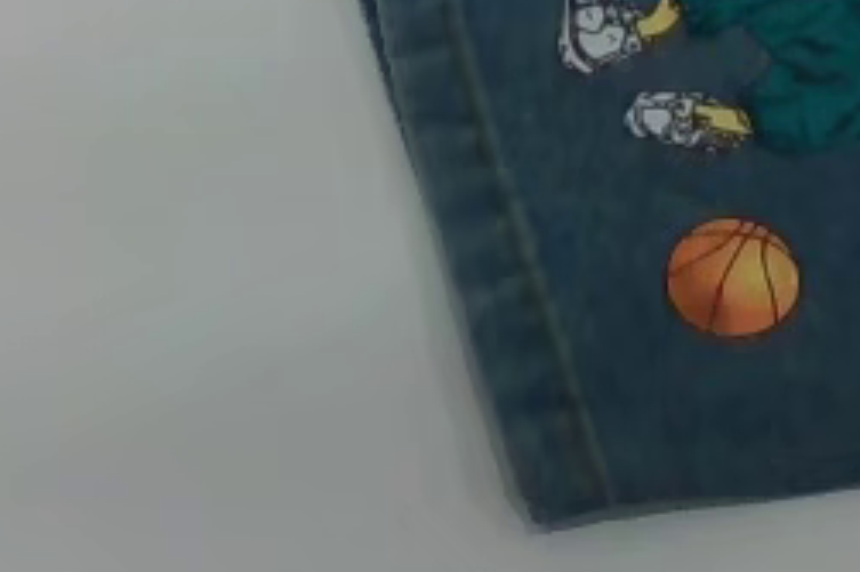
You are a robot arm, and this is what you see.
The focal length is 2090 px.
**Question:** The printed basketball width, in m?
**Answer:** Maybe 0.026 metres.

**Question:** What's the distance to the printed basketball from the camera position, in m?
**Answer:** The depth is 0.427 metres.

